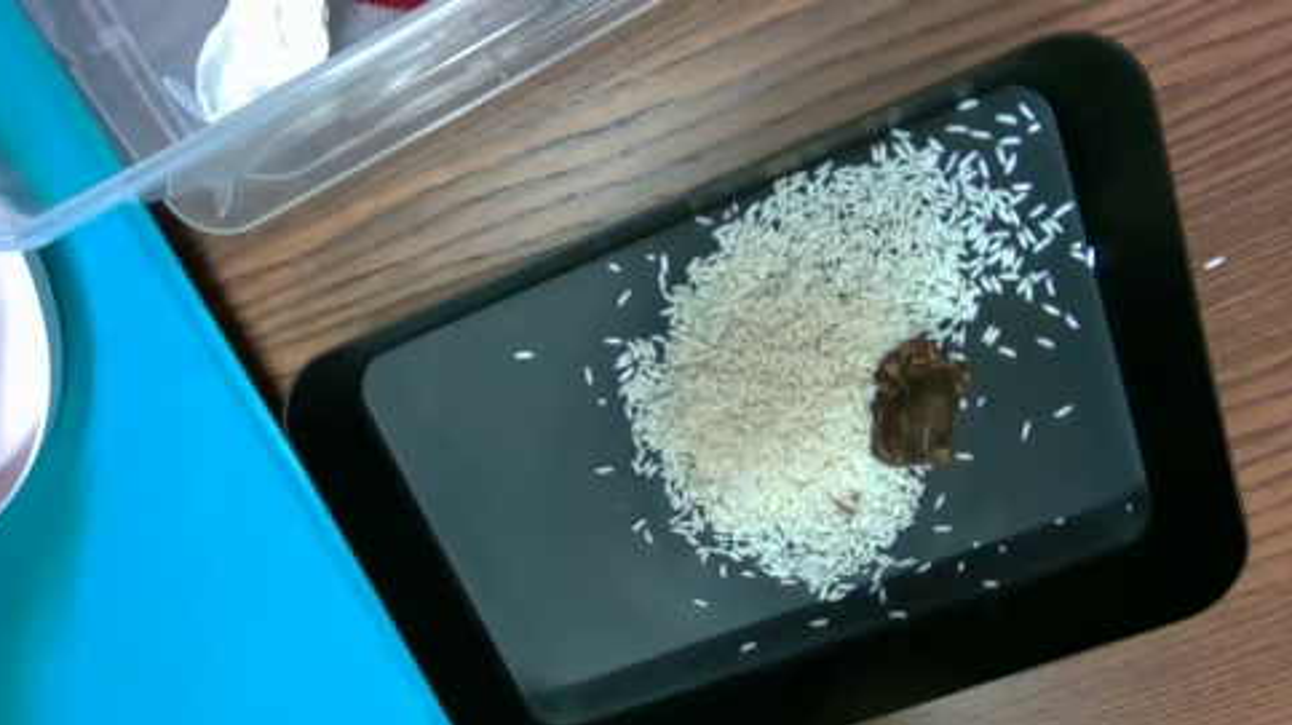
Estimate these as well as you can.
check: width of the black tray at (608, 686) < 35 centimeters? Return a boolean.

true

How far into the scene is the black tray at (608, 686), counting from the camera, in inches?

about 13.7 inches

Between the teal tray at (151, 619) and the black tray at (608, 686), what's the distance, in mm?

about 186 millimeters

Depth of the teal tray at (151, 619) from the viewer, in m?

about 0.347 meters

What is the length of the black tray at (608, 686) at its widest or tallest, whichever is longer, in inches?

about 11.2 inches

